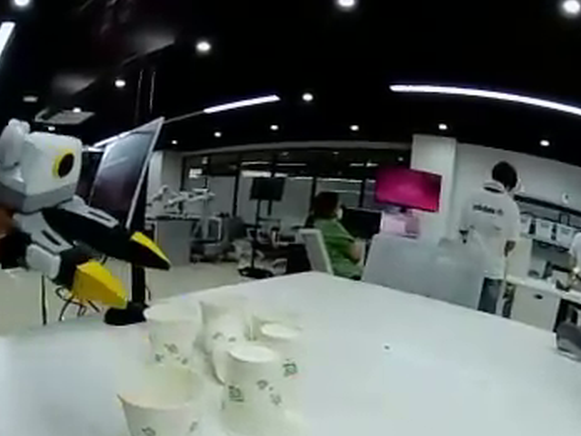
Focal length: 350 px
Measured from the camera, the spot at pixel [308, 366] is 0.5 m away.
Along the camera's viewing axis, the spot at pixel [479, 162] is 4.7 m out.
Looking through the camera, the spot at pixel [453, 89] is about 3.3 m away.
